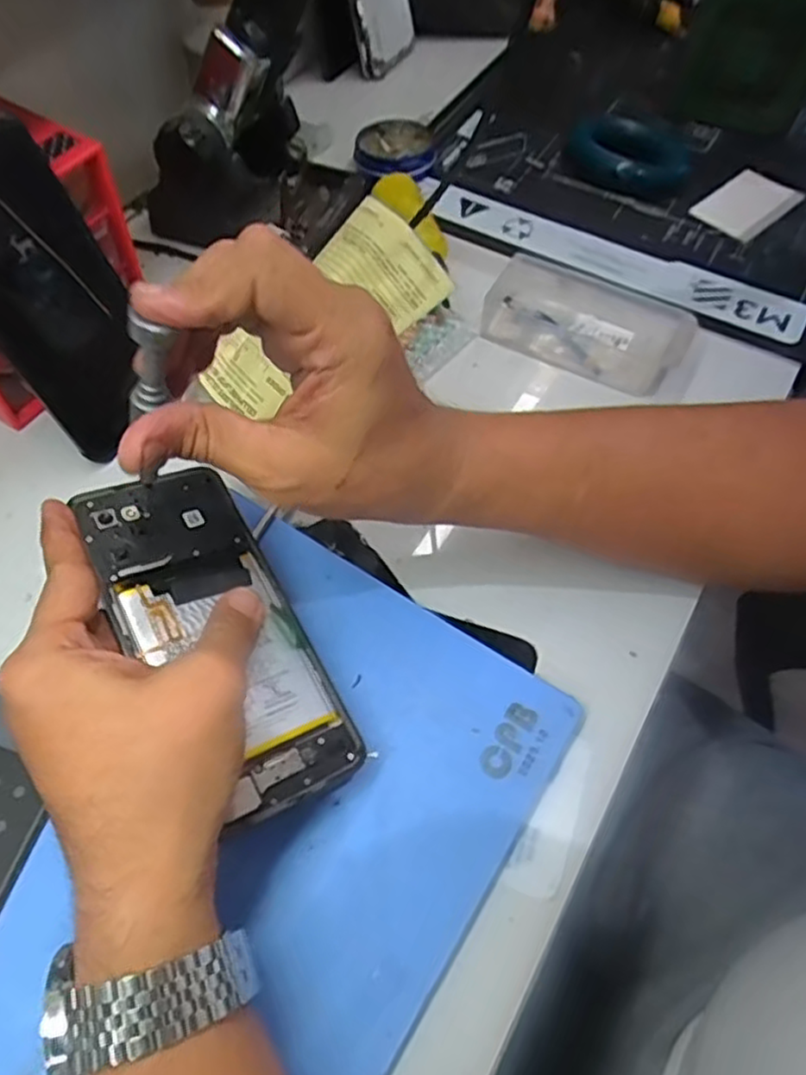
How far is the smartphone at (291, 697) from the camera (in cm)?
30.4
